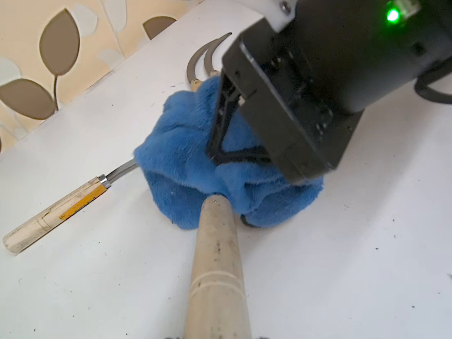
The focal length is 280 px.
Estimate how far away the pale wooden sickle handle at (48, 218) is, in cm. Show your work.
Actual span ≈ 14.4 cm
Edges: (6, 247), (106, 181)
Apparent span = sqrt((106 - 6)^2 + (247 - 181)^2) = 120 px
Depth = focal length * actual span / apparent span = 280 * 14.4 / 120 = 33.6 cm
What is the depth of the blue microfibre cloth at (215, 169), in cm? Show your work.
Actual span ≈ 13.1 cm
Edges: (161, 116), (273, 226)
Apparent span = sqrt((273 - 161)^2 + (226 - 116)^2) = 157 px
Depth = focal length * actual span / apparent span = 280 * 13.1 / 157 = 23.4 cm
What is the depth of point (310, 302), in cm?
21.4
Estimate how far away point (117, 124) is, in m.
0.463
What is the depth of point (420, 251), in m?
0.214
